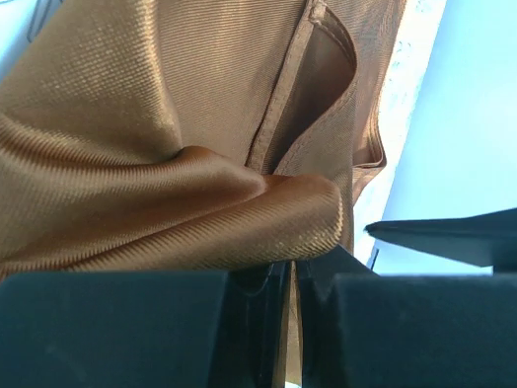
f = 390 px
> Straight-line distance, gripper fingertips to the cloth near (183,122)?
6.1 centimetres.
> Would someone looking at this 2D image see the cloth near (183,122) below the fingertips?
No.
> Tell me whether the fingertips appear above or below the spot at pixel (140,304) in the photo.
Above.
